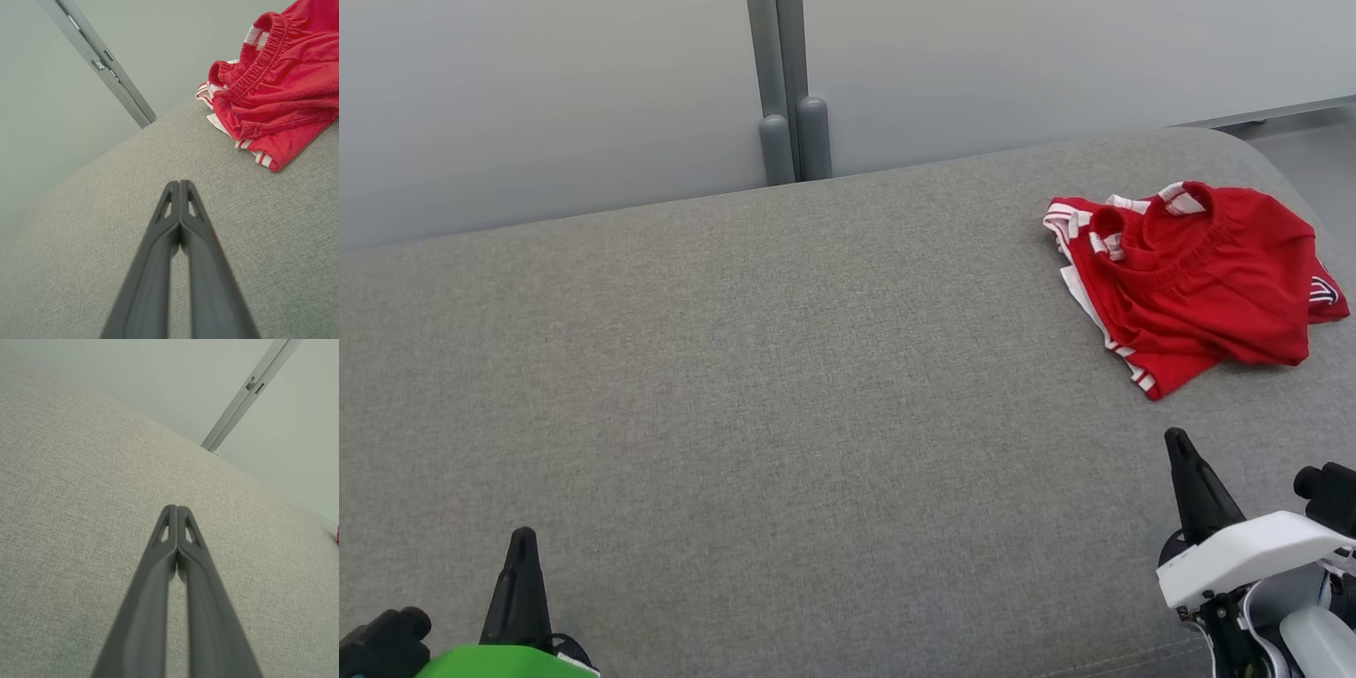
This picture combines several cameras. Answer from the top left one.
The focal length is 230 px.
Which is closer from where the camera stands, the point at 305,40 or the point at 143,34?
the point at 305,40

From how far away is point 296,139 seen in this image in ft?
0.68

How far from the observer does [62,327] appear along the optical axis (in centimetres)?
23.1

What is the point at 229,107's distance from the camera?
0.28 metres

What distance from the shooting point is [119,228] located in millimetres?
277

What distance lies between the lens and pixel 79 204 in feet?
1.22

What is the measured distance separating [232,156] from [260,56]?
10.5 cm

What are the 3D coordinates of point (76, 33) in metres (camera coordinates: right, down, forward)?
(-0.253, -0.371, 0.619)

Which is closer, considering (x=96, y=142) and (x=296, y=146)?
(x=296, y=146)

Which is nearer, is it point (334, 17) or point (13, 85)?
point (334, 17)

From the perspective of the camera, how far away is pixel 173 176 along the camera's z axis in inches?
11.28

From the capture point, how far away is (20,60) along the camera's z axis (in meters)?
0.63

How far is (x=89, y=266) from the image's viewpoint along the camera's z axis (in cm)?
26.2

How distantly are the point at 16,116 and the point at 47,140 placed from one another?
0.11 metres

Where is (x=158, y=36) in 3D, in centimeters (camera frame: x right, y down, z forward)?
(-3.1, -38.3, 65.5)

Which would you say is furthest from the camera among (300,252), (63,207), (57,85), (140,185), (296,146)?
(57,85)

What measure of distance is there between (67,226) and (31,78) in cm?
53.8

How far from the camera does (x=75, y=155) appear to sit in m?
0.83

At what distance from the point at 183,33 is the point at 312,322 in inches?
28.24

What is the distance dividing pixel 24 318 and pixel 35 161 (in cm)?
66.3

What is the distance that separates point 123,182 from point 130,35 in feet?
1.64

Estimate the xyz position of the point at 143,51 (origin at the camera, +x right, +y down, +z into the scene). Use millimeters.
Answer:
(-75, -345, 674)

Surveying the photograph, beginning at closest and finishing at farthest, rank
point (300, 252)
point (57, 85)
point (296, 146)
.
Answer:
point (300, 252)
point (296, 146)
point (57, 85)
